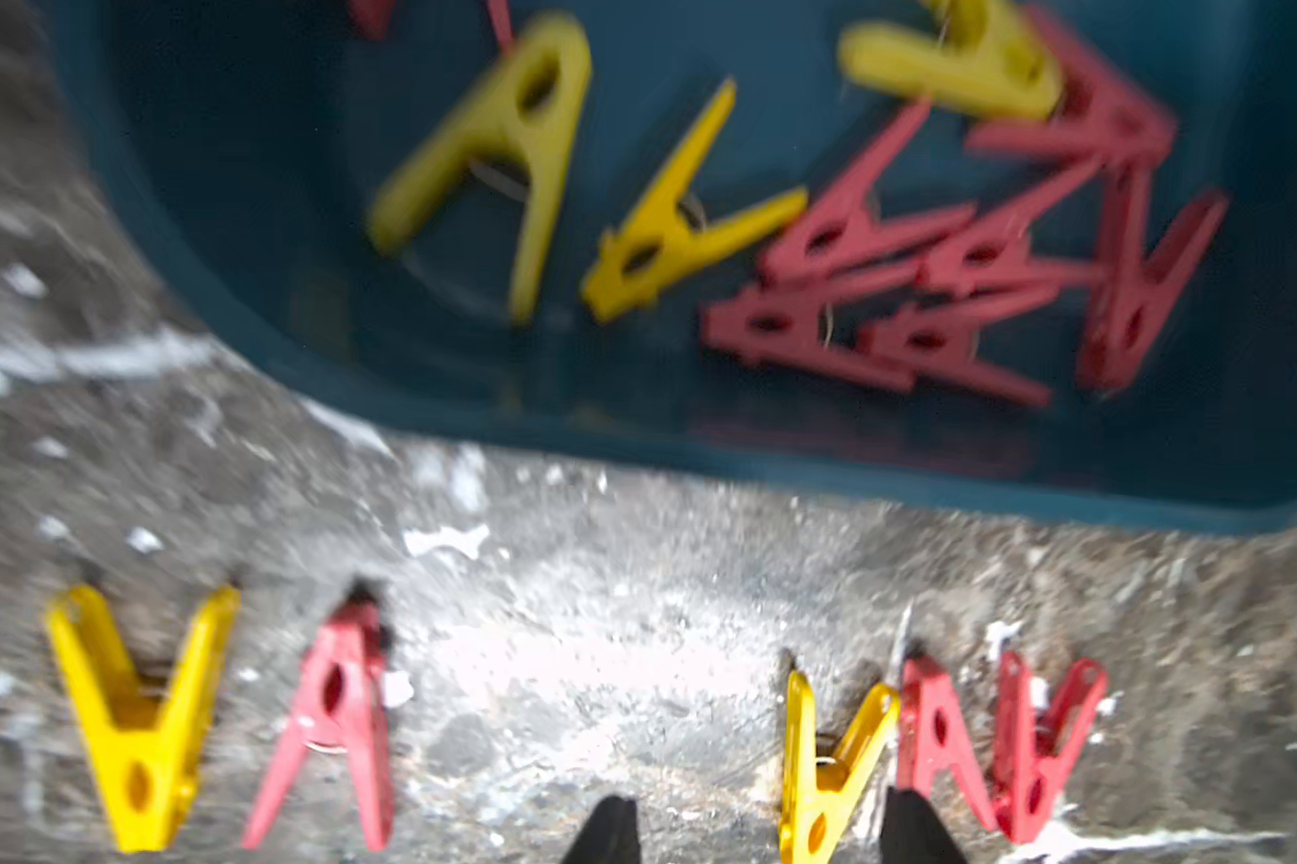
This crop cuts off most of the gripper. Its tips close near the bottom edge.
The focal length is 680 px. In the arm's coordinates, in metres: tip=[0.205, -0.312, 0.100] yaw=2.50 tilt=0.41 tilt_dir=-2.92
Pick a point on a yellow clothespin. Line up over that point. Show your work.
Yellow clothespin: at (144, 733)
Spot straight below the gripper: (659, 586)
Offset right in the image ≈ -0.111 m
Offset up in the image ≈ -0.015 m
Image right, in the arm's axes = (cos(yaw), sin(yaw)) = (cos(2.50), sin(2.50)) = (-0.801, 0.598)
Image up, in the arm's axes = (-sin(yaw), cos(yaw)) = (-0.598, -0.801)
Move = offset right · image right + offset up · image up = -0.111 · (-0.801, 0.598) + (-0.015) · (-0.598, -0.801) = (0.098, -0.054) m
New position = tip + move = (0.205, -0.312) + (0.098, -0.054) = (0.303, -0.366) m
Distance to move = √(0.098² + (-0.054)²) = 0.112 m
Lined up before moving (within 0.02 m)? 0.112 ≥ 0.02, so no
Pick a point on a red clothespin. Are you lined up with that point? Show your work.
Red clothespin: at (339, 695)
Spot straight below the gripper: (659, 586)
Offset right in the image ≈ -0.075 m
Offset up in the image ≈ -0.015 m
Image right, in the arm's axes = (cos(yaw), sin(yaw)) = (cos(2.50), sin(2.50)) = (-0.801, 0.598)
Image up, in the arm's axes = (-sin(yaw), cos(yaw)) = (-0.598, -0.801)
Move = offset right · image right + offset up · image up = -0.075 · (-0.801, 0.598) + (-0.015) · (-0.598, -0.801) = (0.069, -0.033) m
New position = tip + move = (0.205, -0.312) + (0.069, -0.033) = (0.274, -0.345) m
Distance to move = √(0.069² + (-0.033)²) = 0.076 m
Lined up (within 0.02 m)? 0.076 ≥ 0.02, so no
